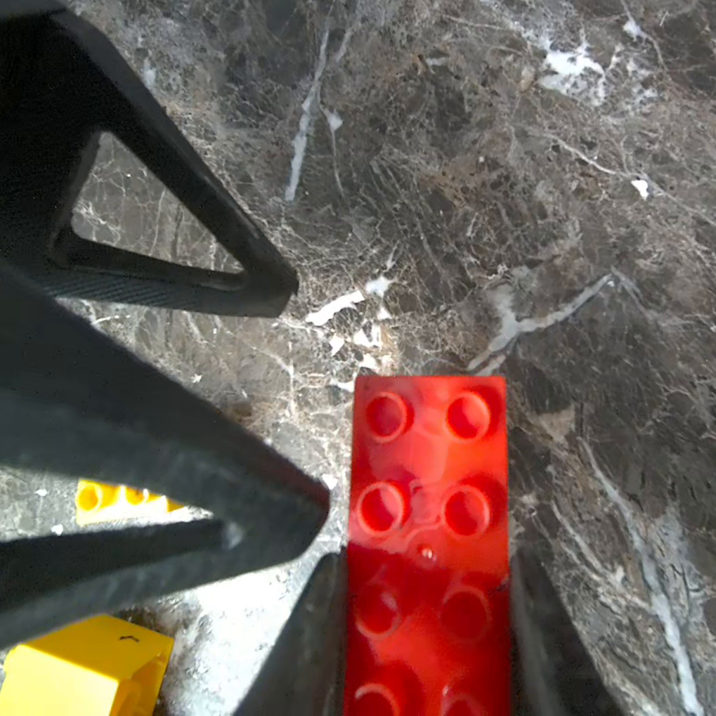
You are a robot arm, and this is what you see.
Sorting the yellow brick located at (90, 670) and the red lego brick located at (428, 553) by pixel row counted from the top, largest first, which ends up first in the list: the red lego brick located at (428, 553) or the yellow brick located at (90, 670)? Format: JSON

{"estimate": "the yellow brick"}

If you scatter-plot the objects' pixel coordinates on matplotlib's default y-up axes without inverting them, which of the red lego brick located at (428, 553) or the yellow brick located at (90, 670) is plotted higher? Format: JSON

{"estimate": "the yellow brick"}

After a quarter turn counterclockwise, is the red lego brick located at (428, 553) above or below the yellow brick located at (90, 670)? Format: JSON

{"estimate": "above"}

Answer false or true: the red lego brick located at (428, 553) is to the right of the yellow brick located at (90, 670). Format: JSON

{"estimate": "true"}

